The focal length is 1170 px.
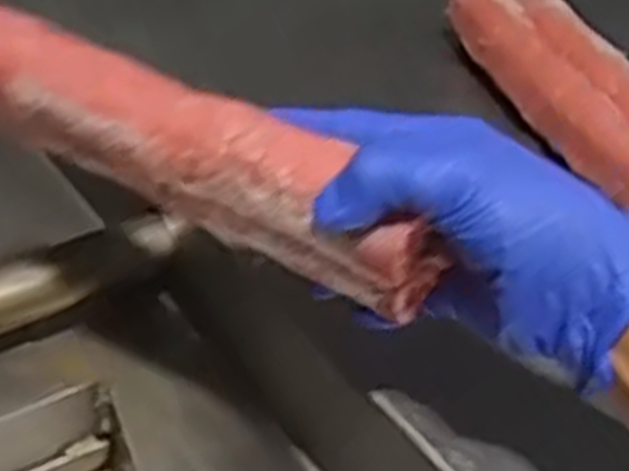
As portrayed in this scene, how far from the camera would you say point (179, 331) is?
2.127 feet

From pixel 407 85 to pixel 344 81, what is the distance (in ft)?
0.138

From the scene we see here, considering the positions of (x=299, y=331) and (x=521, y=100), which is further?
(x=521, y=100)

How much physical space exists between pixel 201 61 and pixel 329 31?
0.092m

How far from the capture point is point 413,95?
0.734m

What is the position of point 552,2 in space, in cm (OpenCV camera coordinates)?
(14.3, -14.0, 72.3)

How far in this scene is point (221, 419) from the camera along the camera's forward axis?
0.597 meters

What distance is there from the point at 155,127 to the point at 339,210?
0.099m

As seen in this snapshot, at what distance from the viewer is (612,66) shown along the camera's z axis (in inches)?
26.33

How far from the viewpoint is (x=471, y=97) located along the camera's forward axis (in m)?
0.704

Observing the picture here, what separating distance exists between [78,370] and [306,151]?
23.8cm

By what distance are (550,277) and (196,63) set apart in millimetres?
444

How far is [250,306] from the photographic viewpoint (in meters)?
0.585

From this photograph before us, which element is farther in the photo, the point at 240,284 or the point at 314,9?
the point at 314,9

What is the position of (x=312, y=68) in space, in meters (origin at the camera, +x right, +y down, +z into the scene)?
(-0.001, -0.110, 0.779)

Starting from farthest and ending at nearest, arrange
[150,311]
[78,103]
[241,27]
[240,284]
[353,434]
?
[241,27]
[150,311]
[240,284]
[353,434]
[78,103]

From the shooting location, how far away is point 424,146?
0.420m

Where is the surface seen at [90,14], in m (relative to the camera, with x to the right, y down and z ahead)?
(-0.160, -0.158, 0.831)

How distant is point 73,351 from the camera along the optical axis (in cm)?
62.4

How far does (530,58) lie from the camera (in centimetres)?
67.0

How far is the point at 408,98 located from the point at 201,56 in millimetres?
156

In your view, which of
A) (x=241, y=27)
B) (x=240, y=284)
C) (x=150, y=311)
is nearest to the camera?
(x=240, y=284)

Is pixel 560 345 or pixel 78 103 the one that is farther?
pixel 78 103
